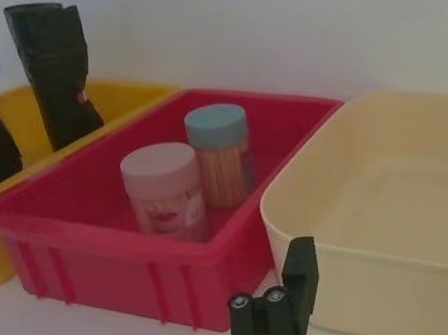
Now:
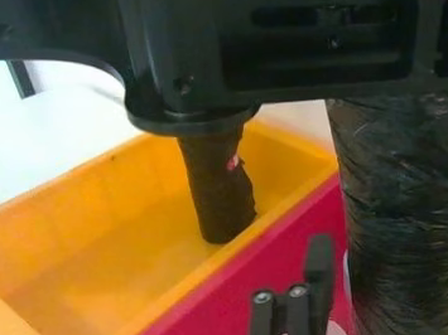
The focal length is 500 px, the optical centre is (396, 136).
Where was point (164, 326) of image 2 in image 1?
[41, 176]
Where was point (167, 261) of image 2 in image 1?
hidden
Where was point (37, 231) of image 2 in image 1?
out of view
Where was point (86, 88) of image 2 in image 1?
out of view
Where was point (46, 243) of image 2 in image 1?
out of view
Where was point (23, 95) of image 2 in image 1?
out of view
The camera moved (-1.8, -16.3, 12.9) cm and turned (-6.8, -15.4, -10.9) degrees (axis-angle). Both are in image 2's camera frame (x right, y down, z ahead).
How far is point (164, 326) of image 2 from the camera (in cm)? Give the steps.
In image 1: (41, 176)
Lens distortion: too large to triangulate
Depth ~ 27.8 cm
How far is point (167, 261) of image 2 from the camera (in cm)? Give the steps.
In image 1: hidden, so can't triangulate
Depth ~ 40.6 cm
